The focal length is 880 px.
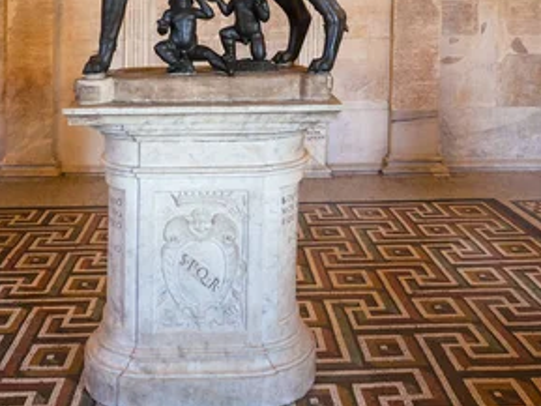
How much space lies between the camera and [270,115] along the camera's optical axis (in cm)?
357

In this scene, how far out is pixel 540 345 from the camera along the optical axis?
4.56 m

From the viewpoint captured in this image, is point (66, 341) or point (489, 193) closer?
point (66, 341)

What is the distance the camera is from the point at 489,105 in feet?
29.5

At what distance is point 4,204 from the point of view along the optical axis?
7.40m

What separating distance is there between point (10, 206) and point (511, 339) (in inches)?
173

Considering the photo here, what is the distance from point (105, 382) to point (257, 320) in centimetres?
69

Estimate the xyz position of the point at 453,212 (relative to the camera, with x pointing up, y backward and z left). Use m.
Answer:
(-0.07, -7.28, -1.50)

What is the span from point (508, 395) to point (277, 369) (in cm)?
103

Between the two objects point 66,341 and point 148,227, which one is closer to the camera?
point 148,227

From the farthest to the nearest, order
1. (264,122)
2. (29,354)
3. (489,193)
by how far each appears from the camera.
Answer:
(489,193)
(29,354)
(264,122)

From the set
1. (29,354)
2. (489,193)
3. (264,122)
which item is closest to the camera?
(264,122)

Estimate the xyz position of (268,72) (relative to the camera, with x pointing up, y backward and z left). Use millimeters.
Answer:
(566, -3786, 8)

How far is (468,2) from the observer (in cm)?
881

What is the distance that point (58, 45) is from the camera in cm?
858

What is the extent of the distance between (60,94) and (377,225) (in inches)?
142

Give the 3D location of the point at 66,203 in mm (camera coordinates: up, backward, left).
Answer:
(3, -7507, 1733)

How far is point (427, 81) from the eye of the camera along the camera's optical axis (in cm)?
866

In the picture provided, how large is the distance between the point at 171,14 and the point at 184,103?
0.44 meters

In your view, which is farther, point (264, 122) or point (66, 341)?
point (66, 341)

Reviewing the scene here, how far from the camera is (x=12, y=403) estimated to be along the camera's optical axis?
385 cm

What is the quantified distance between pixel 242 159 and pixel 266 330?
75 centimetres

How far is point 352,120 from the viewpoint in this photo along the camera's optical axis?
8822mm
